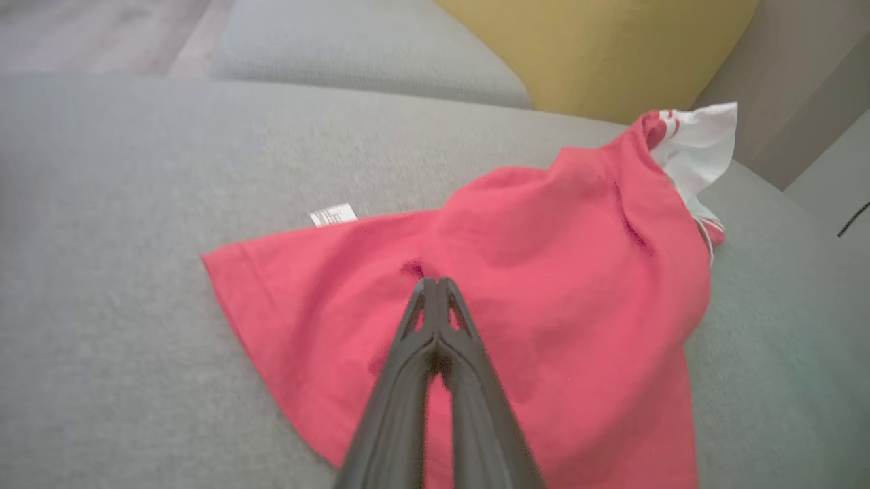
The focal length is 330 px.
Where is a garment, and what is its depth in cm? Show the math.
Pixel: (544, 272)
Edges: (216, 295), (709, 295)
Size in the image = 709 - 216 = 493 px
Actual size: about 24.6 cm
Depth = focal length * actual size / size in the image = 330 * 24.6 / 493 = 16.5 cm
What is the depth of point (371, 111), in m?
0.324
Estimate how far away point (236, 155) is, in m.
0.228
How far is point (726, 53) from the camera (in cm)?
60.1
